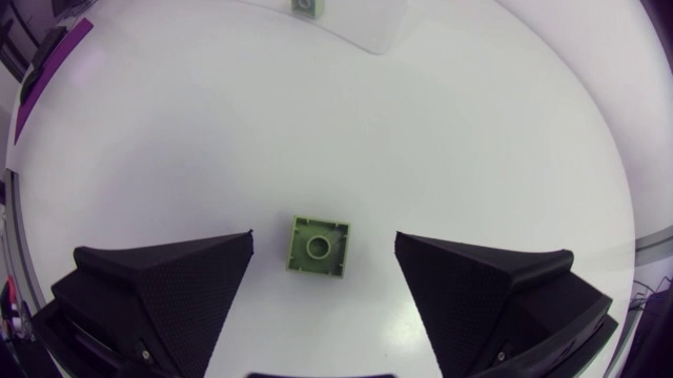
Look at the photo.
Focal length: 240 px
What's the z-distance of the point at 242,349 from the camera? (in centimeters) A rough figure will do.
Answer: ~12 cm
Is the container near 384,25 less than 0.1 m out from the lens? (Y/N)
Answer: N
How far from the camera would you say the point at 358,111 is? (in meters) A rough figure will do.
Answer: ~0.18 m
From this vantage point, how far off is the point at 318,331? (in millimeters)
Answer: ~130 mm
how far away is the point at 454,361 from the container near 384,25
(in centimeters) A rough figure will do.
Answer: ~28 cm
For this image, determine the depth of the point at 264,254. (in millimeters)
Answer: ~145 mm
